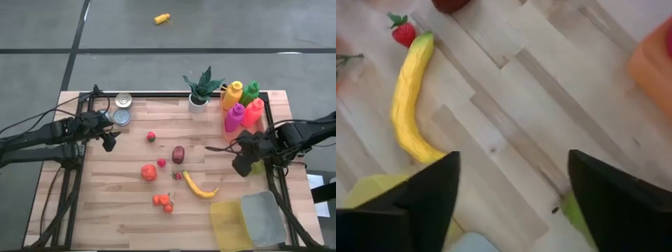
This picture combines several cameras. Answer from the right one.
(1) What's the z-distance of the yellow banana at pixel (408,98) from the camera? Answer in inches. Answer in JSON.
Solution: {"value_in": 11.6}
(2) Camera distance of the surface at (353,23)? Answer in inches. Answer in JSON.
Solution: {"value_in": 13.5}
(3) Based on this photo, what's the distance between the yellow banana at pixel (408,98) and the surface at (628,108)? Answer in inches. Answer in JSON.
Solution: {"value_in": 10.8}
(4) what is distance of the surface at (529,159) to the camera
Answer in inches. Answer in JSON.
Solution: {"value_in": 11.7}
(5) Depth reading at the surface at (638,59)? Answer in inches. Answer in JSON.
Solution: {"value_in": 10.7}
